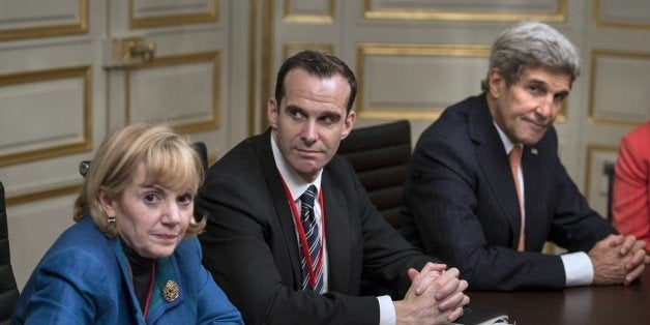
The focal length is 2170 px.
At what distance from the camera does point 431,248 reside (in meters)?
6.14

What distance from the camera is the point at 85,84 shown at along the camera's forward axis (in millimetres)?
8770

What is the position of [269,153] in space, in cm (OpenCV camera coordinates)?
(-14, -2, 531)

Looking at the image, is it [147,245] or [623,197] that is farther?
[623,197]

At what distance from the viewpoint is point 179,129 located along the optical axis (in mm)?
9710

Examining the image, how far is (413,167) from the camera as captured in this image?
6.33 meters

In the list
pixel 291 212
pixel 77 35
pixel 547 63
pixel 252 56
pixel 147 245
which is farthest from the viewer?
pixel 252 56

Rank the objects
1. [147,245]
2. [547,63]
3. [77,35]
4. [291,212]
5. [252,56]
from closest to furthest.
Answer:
[147,245] < [291,212] < [547,63] < [77,35] < [252,56]

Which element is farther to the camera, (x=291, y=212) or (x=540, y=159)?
(x=540, y=159)

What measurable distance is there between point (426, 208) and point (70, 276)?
2.27 m

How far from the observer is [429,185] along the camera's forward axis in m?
6.18

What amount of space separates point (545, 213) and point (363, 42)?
3974 mm

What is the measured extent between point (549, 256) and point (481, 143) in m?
0.60

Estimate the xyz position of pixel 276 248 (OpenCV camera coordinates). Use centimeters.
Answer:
(-11, 21, 514)

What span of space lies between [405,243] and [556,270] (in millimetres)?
414

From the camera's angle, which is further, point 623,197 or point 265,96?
point 265,96

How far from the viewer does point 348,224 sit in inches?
217

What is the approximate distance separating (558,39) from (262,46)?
4.25 meters

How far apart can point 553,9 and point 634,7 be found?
0.43 m

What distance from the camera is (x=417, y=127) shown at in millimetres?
10557

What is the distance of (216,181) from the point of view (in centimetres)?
516

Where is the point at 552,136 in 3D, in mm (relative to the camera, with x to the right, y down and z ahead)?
(721, -84, 6881)

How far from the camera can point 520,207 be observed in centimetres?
643
